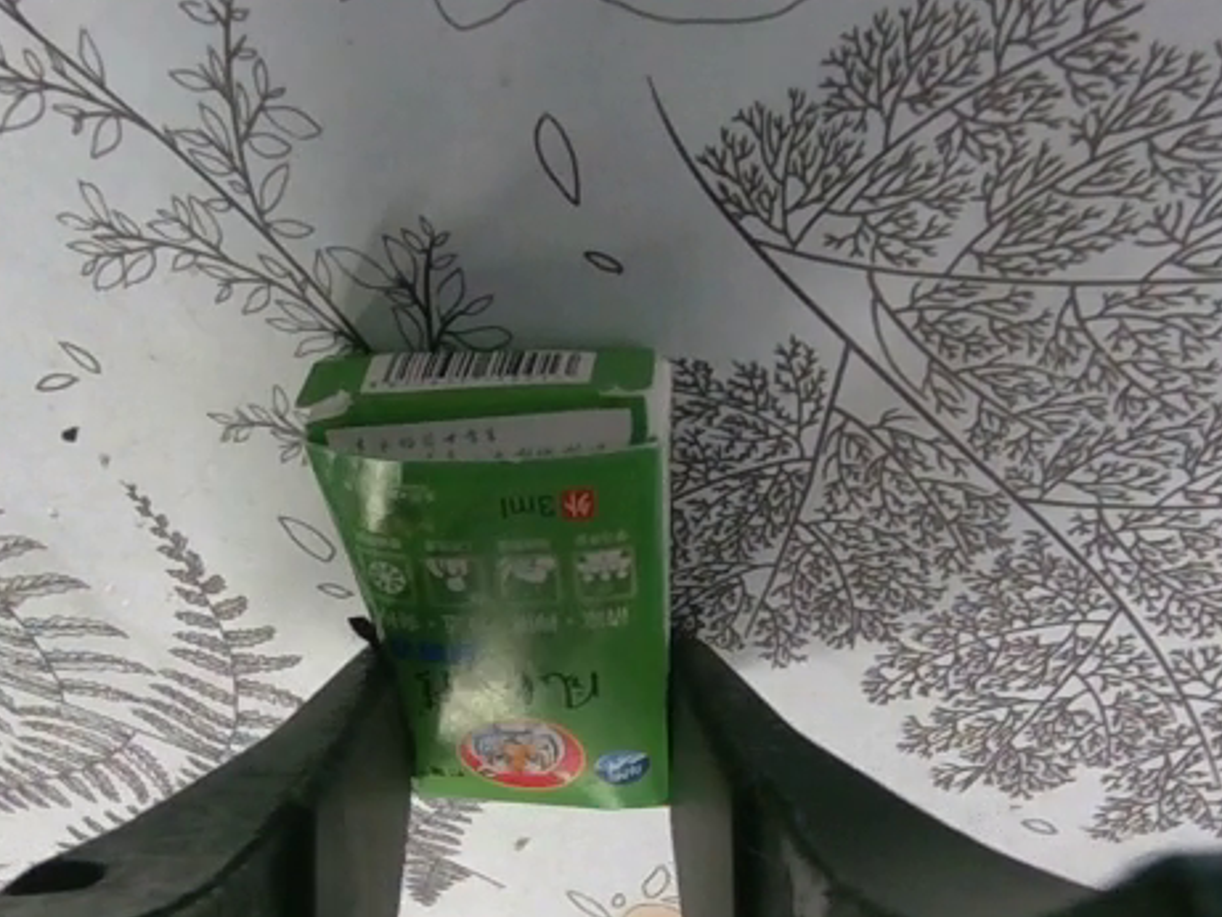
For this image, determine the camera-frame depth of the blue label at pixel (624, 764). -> I'd estimate 13.8 cm.
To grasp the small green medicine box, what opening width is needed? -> Best guess: 3.2 cm.
